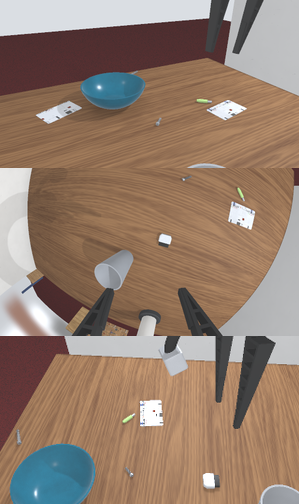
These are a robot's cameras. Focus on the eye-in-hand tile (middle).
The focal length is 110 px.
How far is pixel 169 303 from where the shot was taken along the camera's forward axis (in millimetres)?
365

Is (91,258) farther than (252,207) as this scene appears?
Yes

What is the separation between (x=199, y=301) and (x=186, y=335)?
26.6 cm

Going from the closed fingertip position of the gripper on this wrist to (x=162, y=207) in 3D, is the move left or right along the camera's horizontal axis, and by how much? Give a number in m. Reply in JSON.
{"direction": "right", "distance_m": 0.034}

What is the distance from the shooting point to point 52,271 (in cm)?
47.4

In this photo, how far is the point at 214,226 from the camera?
24.5cm

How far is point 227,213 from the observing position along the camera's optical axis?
223mm

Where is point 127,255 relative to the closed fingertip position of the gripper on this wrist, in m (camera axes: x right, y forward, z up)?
(-0.054, 0.196, 0.029)

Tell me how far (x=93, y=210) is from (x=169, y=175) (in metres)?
0.232

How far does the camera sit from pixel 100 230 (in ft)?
1.020

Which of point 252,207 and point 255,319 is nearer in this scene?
point 252,207

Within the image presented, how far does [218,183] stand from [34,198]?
2.609 ft

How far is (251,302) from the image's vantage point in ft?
1.136

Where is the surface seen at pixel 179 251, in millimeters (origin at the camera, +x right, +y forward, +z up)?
(78, 289, 1)

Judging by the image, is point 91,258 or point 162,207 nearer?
point 162,207

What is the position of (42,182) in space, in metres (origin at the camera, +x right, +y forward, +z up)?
(-0.503, 0.281, 0.326)

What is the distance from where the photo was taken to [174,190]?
0.233m

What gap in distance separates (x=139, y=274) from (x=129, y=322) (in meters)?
0.313

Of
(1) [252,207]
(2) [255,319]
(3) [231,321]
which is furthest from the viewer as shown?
(3) [231,321]

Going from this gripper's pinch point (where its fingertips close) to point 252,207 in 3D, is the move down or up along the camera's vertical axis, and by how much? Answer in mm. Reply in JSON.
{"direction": "up", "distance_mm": 157}

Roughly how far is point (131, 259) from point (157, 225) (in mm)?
113

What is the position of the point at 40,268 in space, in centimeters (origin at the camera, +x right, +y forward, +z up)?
(-76.6, 52.1, -12.0)

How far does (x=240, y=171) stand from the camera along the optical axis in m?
0.170

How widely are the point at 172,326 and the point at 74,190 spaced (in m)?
0.656

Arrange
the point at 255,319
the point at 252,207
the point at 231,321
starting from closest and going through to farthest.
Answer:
the point at 252,207 < the point at 255,319 < the point at 231,321

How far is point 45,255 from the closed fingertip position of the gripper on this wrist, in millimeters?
669

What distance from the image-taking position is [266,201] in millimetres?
174
